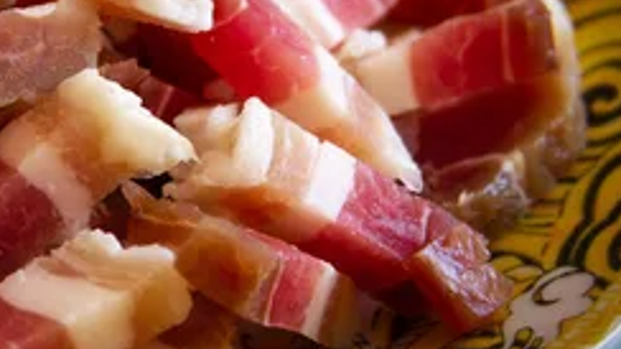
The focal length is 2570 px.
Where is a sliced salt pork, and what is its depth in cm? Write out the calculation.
Pixel: (306, 194)
Endpoints: (179, 128), (467, 296)
Apparent size = sqrt((467 - 179)^2 + (296 - 128)^2) = 333 px
Actual size: about 4.6 cm
Depth = focal length * actual size / apparent size = 2570 * 4.6 / 333 = 35.5 cm
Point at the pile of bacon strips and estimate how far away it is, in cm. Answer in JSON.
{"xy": [41, 103], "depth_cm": 35.3}
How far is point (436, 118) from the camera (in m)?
0.392
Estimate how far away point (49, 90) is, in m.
0.355
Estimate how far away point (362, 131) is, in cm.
37.0
